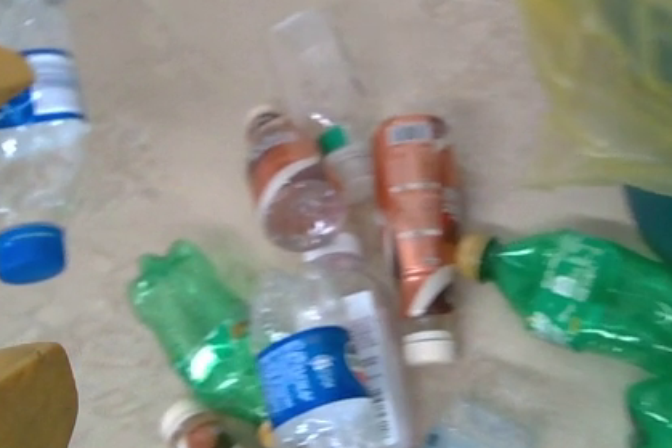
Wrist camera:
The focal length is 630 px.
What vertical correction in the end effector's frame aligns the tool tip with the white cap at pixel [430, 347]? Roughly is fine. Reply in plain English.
The up/down move of the end effector in its own frame that lines it up with the white cap at pixel [430, 347] is 21 cm down.

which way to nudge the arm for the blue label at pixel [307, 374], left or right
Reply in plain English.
The answer is left.

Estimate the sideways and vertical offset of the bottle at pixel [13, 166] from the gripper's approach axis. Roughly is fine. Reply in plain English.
The alignment correction needed for the bottle at pixel [13, 166] in the end effector's frame is 18 cm left and 7 cm down.

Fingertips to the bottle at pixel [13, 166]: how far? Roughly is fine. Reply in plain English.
That's about 28 cm.

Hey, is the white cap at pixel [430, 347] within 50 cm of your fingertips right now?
Yes

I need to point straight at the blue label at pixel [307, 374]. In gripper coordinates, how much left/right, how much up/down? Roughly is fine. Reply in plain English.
The gripper should go 4 cm left and 18 cm down.

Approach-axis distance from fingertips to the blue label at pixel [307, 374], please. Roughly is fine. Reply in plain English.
Estimated 17 cm.

